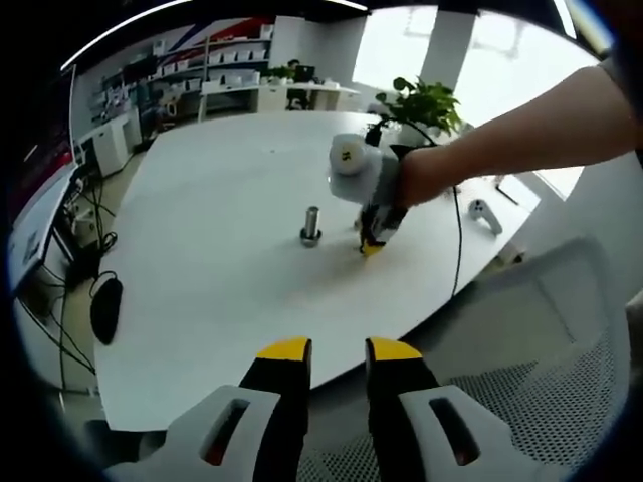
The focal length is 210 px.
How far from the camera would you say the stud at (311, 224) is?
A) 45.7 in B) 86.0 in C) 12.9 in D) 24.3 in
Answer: C
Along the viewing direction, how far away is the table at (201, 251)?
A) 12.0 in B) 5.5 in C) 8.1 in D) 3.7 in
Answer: A
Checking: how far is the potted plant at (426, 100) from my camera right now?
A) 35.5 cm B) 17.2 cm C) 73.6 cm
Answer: C
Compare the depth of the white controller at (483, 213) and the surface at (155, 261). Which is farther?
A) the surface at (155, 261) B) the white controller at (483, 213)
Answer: B
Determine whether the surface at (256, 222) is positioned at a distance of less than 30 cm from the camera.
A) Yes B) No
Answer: B
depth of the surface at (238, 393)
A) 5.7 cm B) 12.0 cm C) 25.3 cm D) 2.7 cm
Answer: A
